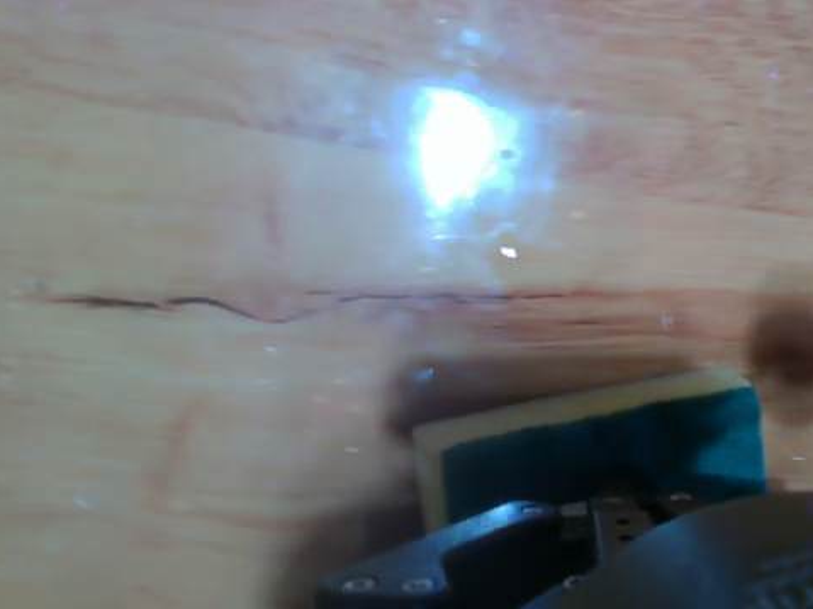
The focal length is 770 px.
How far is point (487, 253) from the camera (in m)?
0.236
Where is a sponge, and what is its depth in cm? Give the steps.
Pixel: (656, 436)
Endpoints: (418, 466), (759, 429)
Size in the image = sqrt((759 - 418)^2 + (466 - 429)^2) = 343 px
Physical size ≈ 9.1 cm
Depth = focal length * physical size / size in the image = 770 * 9.1 / 343 = 20.4 cm
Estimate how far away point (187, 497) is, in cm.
23.5
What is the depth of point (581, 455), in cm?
19.9
